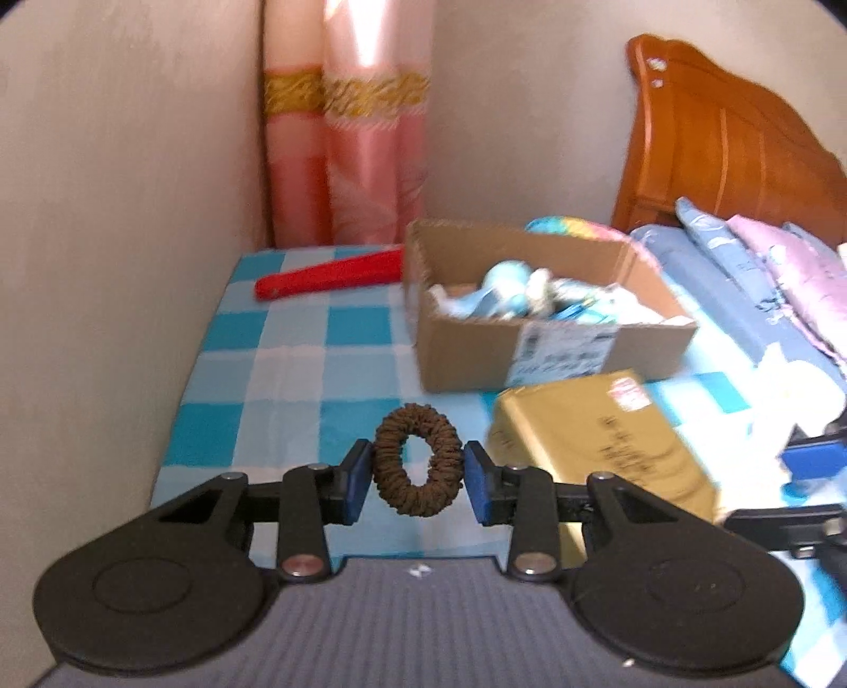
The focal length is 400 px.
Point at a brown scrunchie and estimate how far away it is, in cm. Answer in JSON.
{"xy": [413, 500], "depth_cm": 12.8}
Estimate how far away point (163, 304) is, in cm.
23.3
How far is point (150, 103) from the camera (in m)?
0.171
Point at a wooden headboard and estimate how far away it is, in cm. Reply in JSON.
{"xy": [715, 139], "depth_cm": 84.3}
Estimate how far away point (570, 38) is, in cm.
78.2
